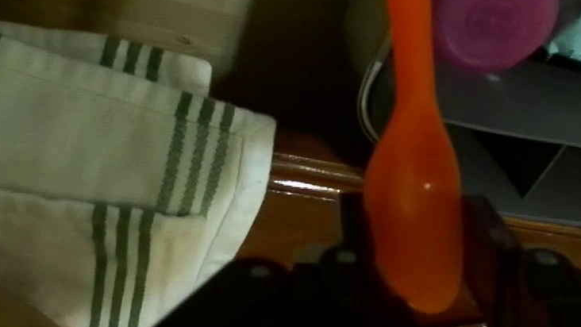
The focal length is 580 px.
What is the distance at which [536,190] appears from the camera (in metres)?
0.342

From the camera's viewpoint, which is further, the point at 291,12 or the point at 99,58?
the point at 291,12

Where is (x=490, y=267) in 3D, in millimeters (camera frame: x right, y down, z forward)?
(48, 25, 139)

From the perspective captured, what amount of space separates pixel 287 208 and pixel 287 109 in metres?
0.159

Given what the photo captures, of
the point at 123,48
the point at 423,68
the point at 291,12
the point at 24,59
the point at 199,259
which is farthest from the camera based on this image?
the point at 291,12

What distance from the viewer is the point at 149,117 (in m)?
0.283

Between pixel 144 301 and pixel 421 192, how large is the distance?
24.8 centimetres

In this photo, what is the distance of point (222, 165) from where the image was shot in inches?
11.86

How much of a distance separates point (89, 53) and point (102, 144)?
1.79 inches

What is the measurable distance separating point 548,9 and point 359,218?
0.533 feet

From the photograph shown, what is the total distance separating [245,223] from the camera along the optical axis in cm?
32.5

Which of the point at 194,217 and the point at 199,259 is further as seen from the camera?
the point at 199,259

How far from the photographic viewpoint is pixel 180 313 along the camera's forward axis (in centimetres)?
10.6

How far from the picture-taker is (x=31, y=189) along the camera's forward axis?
0.280 m

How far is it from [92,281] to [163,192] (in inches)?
3.44

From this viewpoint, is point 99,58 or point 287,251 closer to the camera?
point 99,58

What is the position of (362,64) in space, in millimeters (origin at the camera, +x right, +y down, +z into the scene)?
(38, -52, 304)

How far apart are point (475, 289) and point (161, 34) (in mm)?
322

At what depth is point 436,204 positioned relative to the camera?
0.519 feet

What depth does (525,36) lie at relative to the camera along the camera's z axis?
0.261m

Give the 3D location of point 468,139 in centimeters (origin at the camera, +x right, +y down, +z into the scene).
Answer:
(10.9, -1.5, 35.4)

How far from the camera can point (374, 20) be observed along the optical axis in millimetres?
299

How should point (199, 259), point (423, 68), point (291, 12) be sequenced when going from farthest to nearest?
point (291, 12) > point (199, 259) > point (423, 68)
